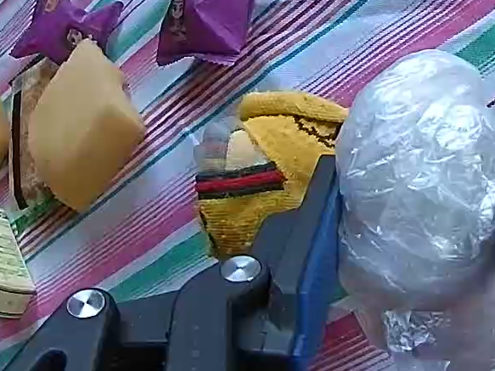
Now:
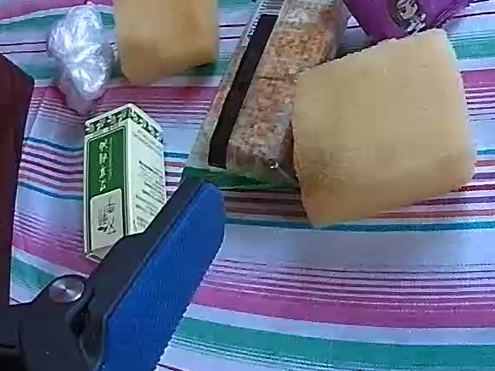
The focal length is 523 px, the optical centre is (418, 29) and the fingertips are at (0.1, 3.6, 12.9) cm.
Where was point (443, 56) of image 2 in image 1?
[86, 54]
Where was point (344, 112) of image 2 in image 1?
[46, 126]
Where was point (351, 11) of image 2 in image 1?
[53, 60]
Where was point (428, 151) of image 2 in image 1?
[88, 120]
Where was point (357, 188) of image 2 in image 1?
[68, 171]
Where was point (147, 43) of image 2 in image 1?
out of view
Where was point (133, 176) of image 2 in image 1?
out of view
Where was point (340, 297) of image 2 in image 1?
[113, 251]
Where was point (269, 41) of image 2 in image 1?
[20, 109]
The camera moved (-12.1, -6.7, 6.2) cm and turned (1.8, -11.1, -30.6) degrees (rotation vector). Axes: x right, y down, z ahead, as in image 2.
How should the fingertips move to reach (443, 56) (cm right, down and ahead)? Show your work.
Same point in image 1: (86, 54)
Lens distortion: too large to triangulate
Depth: about 19.7 cm
Right of the camera = (x - centre x) * depth / focal length = (443 - 418) * 19.7 / 523 = 0.9 cm
Down from the camera = (y - centre y) * depth / focal length = (56 - 29) * 19.7 / 523 = 1.0 cm
From the fingertips = (right, down, depth) - fingertips = (0.9, 1.0, 19.7) - (0.1, 3.6, 12.9) = (0.8, -2.6, 6.8) cm
Would closing now pinch that exact spot? no
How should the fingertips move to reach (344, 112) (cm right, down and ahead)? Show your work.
Same point in image 1: (46, 126)
Lens distortion: too large to triangulate
Depth: about 19.0 cm
Right of the camera = (x - centre x) * depth / focal length = (344 - 418) * 19.0 / 523 = -2.7 cm
Down from the camera = (y - centre y) * depth / focal length = (112 - 29) * 19.0 / 523 = 3.0 cm
From the fingertips = (right, down, depth) - fingertips = (-2.7, 3.0, 19.0) - (0.1, 3.6, 12.9) = (-2.8, -0.6, 6.1) cm
Would closing now pinch that exact spot? no
